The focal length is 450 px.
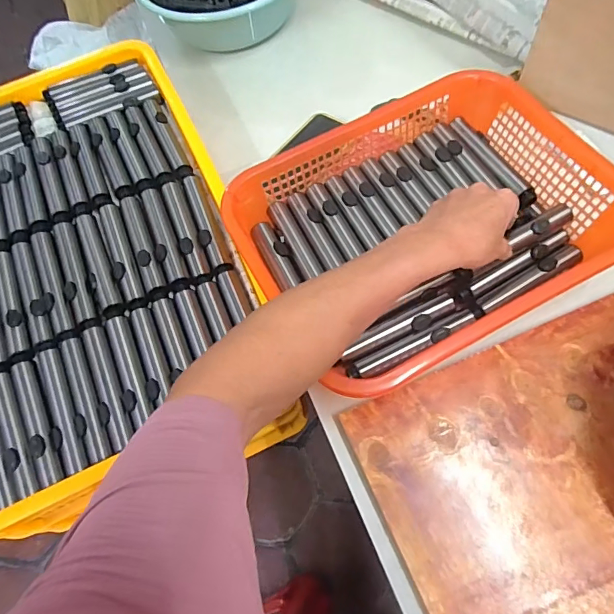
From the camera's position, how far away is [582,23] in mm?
555

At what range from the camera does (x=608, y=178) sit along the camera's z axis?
1.600ft

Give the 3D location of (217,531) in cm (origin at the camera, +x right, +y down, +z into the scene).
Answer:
(-5.2, 12.9, 25.6)

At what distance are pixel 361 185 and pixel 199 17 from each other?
17.75 inches

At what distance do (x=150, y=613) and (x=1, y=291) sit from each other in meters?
0.457

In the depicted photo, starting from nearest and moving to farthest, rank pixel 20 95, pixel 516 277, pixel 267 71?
pixel 516 277
pixel 20 95
pixel 267 71

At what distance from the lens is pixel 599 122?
2.051 feet

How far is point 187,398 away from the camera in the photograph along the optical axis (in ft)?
0.989

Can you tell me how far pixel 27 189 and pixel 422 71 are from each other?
62.3 centimetres

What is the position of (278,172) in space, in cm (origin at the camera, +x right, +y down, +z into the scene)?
(-3.5, -15.7, 52.7)

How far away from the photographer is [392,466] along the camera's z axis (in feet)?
1.460

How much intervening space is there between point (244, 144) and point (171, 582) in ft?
2.022

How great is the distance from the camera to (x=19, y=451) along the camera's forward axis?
1.491 feet

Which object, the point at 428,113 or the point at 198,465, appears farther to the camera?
the point at 428,113

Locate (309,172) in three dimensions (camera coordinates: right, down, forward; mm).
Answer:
(1, -162, 547)

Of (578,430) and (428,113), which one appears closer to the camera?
(578,430)

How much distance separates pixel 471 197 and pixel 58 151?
53.0 centimetres

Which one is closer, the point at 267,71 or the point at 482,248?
the point at 482,248

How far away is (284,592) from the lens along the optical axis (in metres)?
0.883

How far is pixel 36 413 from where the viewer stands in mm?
469

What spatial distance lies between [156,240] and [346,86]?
17.34 inches

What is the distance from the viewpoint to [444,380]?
1.575 ft

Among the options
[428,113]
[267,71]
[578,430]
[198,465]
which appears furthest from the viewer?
[267,71]
